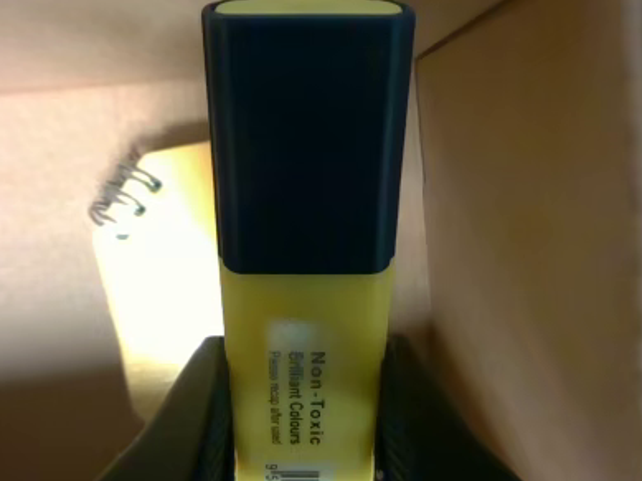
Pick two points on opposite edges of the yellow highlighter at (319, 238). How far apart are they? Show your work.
Real size: about 2.3 cm
Endpoints: (218, 238), (395, 238)
Size in pixels = 395 - 218 = 177 px
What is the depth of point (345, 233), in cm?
6.9
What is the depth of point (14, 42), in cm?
11.4
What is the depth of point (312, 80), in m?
0.06
